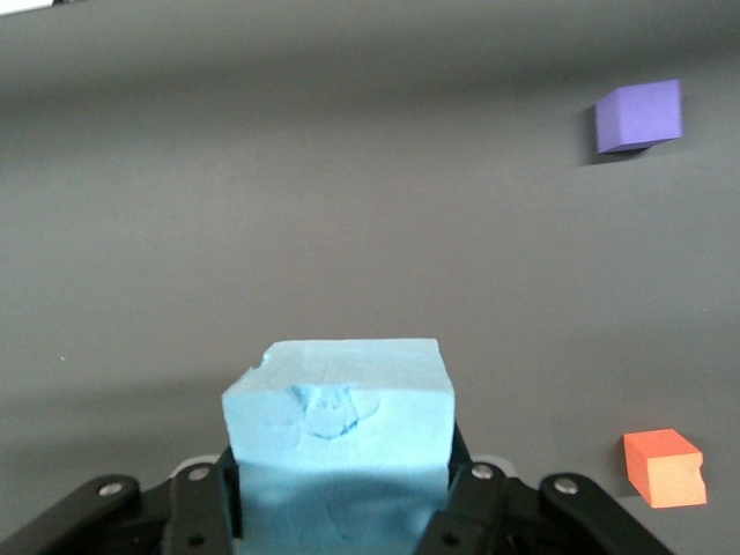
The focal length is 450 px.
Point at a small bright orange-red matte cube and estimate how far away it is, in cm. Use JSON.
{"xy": [665, 468], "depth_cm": 50.8}
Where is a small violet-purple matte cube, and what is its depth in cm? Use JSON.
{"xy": [638, 116], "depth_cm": 46.9}
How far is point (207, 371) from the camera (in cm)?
60.7
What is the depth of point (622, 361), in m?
0.56
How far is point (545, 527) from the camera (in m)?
0.10
